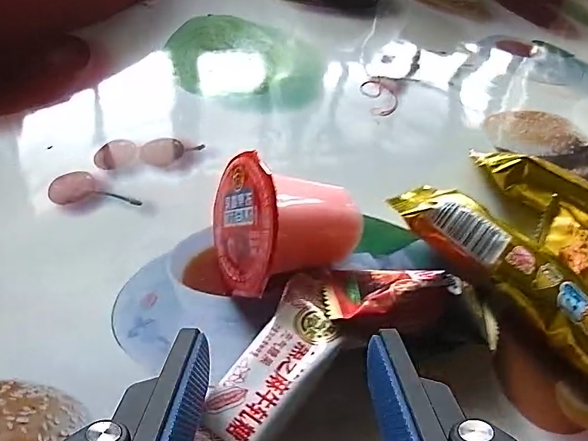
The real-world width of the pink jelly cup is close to 4.7 centimeters.
